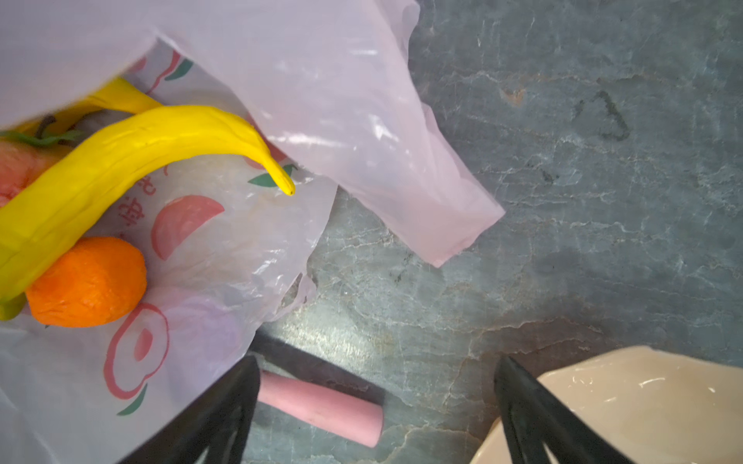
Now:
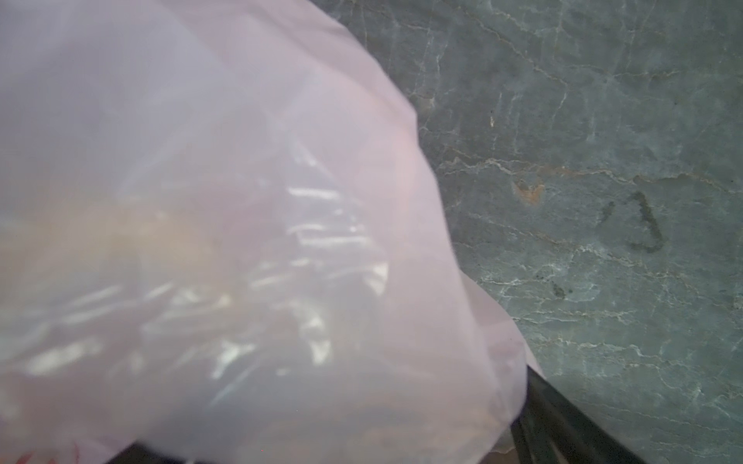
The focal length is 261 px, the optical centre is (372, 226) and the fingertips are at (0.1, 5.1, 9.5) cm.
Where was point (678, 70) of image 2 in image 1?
out of view
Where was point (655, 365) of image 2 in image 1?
[639, 240]
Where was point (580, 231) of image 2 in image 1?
[559, 125]
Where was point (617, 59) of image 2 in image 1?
out of view
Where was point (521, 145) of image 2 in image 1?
[504, 59]
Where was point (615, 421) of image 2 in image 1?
[612, 294]
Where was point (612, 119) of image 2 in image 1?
[573, 34]
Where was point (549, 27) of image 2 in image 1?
out of view
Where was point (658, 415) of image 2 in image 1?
[649, 286]
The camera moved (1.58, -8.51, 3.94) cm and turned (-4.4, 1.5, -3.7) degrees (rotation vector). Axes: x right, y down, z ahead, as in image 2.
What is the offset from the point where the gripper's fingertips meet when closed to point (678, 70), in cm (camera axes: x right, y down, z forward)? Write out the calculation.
In image 1: out of view, so can't triangulate
Estimated depth ≈ 15.6 cm
Right of the camera ≈ 18.4 cm
Down from the camera ≈ -8.7 cm
From the fingertips = (right, down, depth) − fingertips = (18.4, -8.7, 15.6) − (0.1, 5.1, 9.5) = (18.3, -13.8, 6.1) cm
Would closing now pinch that exact spot? no
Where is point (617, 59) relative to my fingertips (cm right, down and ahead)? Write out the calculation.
In image 1: out of view, so can't triangulate
Estimated depth ≈ 15.3 cm
Right of the camera ≈ 14.4 cm
Down from the camera ≈ -9.2 cm
From the fingertips = (right, down, depth) − fingertips = (14.4, -9.2, 15.3) − (0.1, 5.1, 9.5) = (14.3, -14.3, 5.8) cm
Would closing now pinch that exact spot? no
